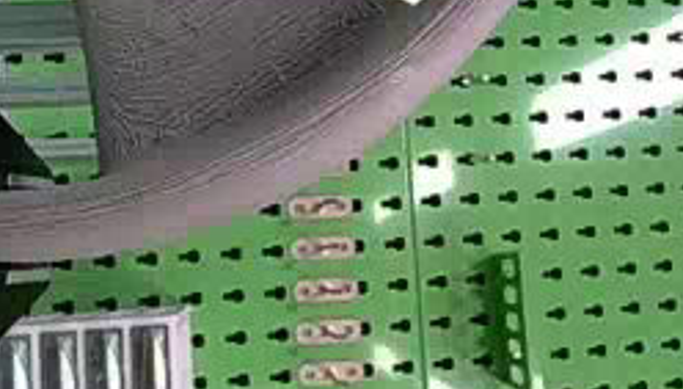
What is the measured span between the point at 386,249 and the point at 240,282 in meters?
0.181

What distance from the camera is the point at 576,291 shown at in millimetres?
766

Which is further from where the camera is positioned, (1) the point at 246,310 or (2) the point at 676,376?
(2) the point at 676,376

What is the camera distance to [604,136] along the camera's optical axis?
794 millimetres

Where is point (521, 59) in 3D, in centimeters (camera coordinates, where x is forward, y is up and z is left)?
(78.7, 17.0, -22.6)

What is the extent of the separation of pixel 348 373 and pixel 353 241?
0.520ft

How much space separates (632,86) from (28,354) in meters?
0.775

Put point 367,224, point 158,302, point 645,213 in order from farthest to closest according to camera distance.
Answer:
point 645,213 > point 367,224 > point 158,302

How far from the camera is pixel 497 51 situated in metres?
0.782

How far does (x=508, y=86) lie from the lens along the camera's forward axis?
2.556ft

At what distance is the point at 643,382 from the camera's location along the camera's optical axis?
0.770 metres

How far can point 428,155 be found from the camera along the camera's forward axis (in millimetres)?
753

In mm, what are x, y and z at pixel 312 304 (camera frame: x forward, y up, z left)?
(705, -132, 36)

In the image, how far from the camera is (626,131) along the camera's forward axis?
0.800 meters

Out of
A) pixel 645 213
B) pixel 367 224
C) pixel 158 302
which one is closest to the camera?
pixel 158 302

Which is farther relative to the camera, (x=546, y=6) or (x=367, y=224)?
(x=546, y=6)

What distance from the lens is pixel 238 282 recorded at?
0.695 m

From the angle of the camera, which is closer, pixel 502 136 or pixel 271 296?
pixel 271 296

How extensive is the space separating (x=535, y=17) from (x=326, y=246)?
399 mm

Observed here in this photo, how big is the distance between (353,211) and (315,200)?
0.050 meters

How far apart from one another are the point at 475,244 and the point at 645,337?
0.821 feet

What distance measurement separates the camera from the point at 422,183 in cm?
74.7

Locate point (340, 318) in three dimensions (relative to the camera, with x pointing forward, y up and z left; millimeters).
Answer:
(709, -149, 3)
